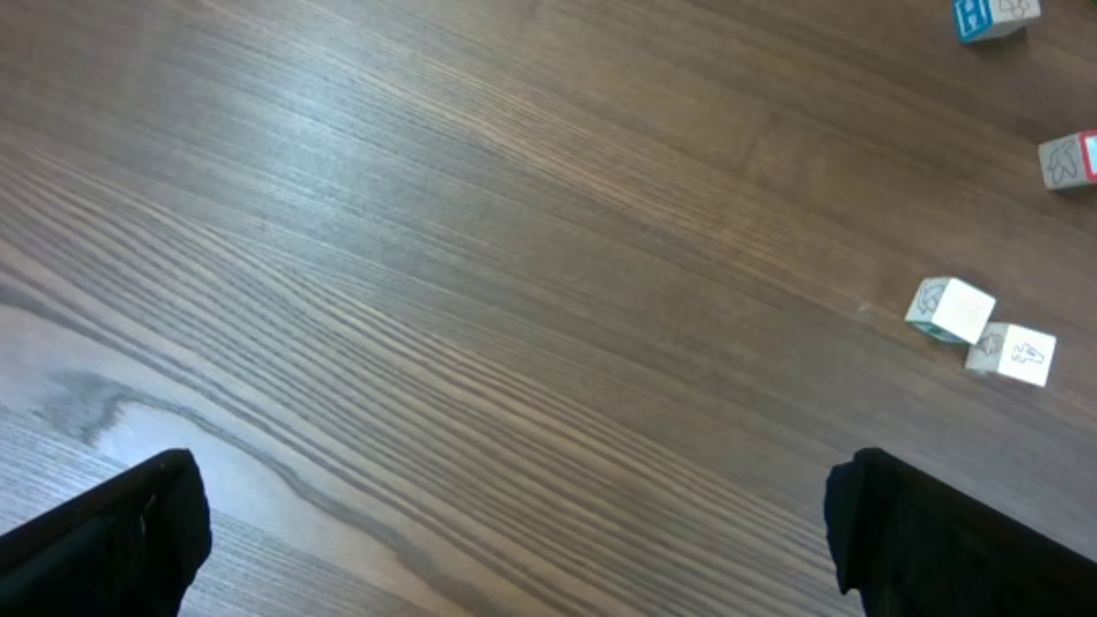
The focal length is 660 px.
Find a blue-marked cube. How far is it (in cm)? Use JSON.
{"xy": [996, 7], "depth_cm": 40.0}
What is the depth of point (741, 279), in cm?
41.4
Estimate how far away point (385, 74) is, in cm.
42.2
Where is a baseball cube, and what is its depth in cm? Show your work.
Position in the image: (949, 310)
Opposite edges: (936, 336), (964, 281)
Span in pixels = sqrt((964 - 936)^2 + (336 - 281)^2) = 62 px
Real span ≈ 3.5 cm
Depth = focal length * real span / span in pixels = 660 * 3.5 / 62 = 37.3 cm
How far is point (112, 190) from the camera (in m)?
0.413
